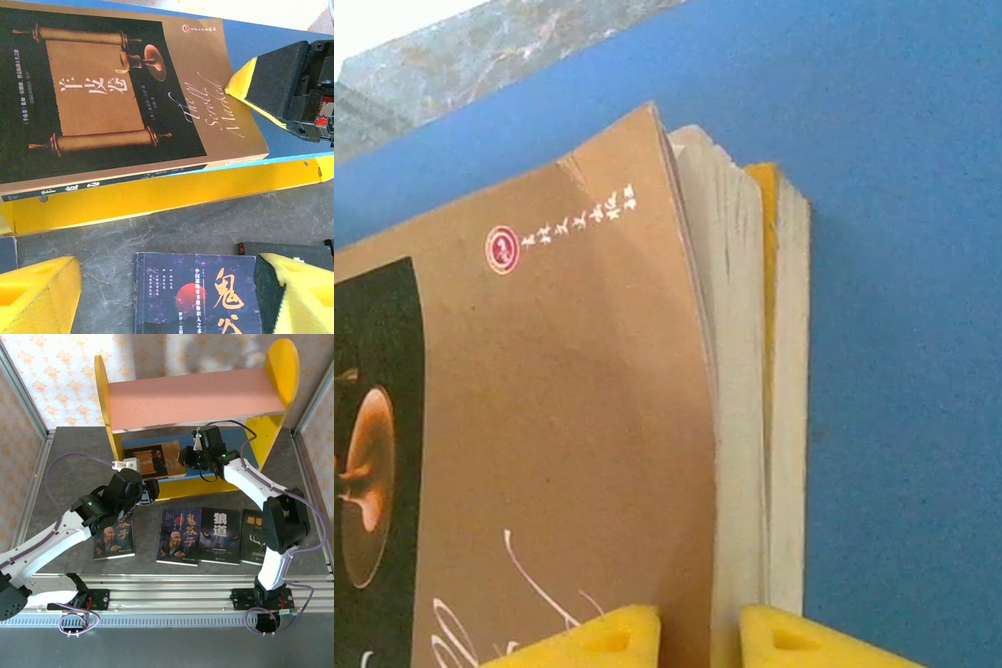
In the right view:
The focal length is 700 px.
Along the direction of approach, how far does the tan book @ (x=538, y=490) lie ahead of the tips?
~1.8cm
on the wrist cam picture how far up or down is the tan book @ (x=538, y=490) from where the fingers aim
1.2cm up
How far across, left or right, is the tan book @ (x=538, y=490) from the jaws?
2.5cm to the left
